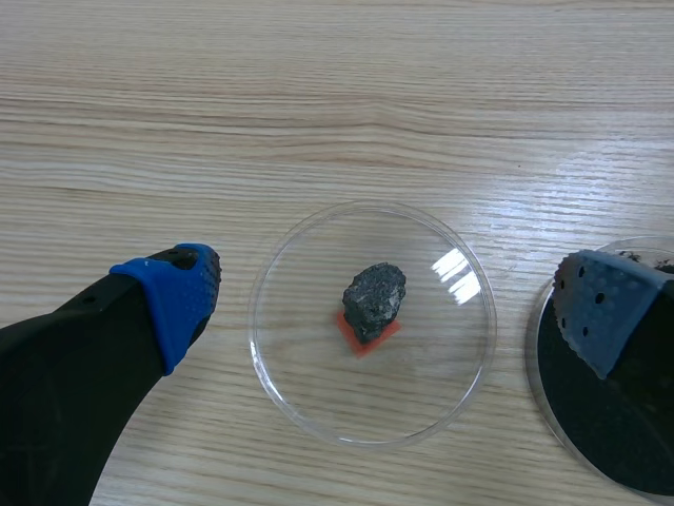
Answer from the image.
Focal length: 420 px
Operator: Estimate the depth separation of the spot at x=172, y=456 relative to the spot at x=78, y=414.
Robot: 0.087 meters
Operator: For my depth test, please say which of the black powder dish at pixel x=536, y=369 and the spot at x=468, y=117 is the farther object.
Robot: the spot at x=468, y=117
Operator: Work out whether the dark grey rock at pixel x=374, y=300 or the spot at x=328, y=46 is the more distant one.
Robot: the spot at x=328, y=46
